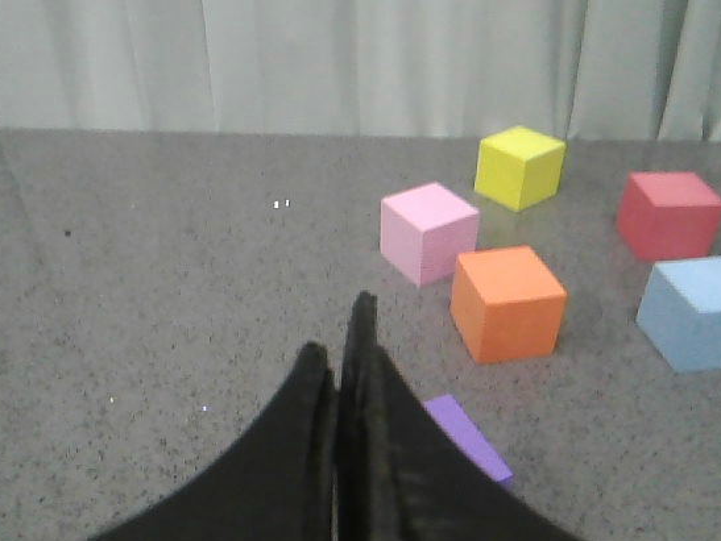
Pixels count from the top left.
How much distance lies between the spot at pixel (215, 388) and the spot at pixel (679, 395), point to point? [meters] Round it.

0.32 meters.

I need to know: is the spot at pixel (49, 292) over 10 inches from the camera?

Yes.

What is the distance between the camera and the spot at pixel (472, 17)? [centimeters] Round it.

72 centimeters.

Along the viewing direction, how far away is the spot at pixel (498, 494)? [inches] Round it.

3 inches.

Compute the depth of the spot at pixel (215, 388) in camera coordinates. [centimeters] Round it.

46 centimeters.

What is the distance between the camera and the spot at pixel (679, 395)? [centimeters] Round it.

46 centimeters.

